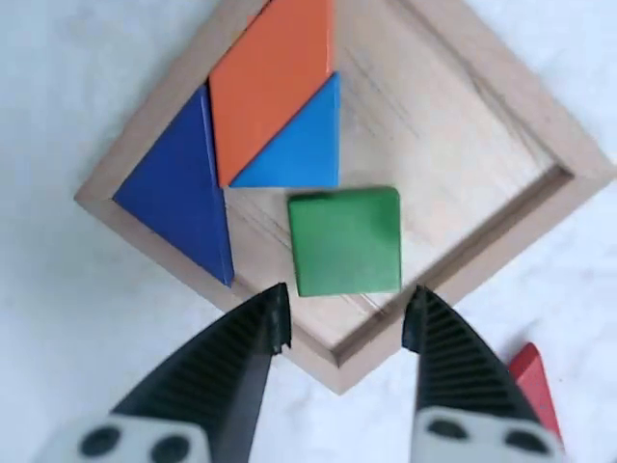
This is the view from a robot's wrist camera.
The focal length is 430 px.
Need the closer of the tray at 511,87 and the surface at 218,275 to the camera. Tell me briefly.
Looks like the tray at 511,87.
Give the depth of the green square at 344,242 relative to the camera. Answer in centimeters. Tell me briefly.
14.4 cm.
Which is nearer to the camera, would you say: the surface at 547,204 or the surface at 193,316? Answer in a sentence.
The surface at 547,204 sits closer.
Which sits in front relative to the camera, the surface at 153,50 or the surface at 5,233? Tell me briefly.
The surface at 153,50.
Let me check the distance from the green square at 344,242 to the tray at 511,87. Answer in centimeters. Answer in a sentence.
I'd say 6.8 cm.
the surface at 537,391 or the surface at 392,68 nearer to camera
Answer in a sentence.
The surface at 392,68 is nearer the lens.
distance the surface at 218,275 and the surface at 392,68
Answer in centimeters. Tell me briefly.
Around 8.6 cm.
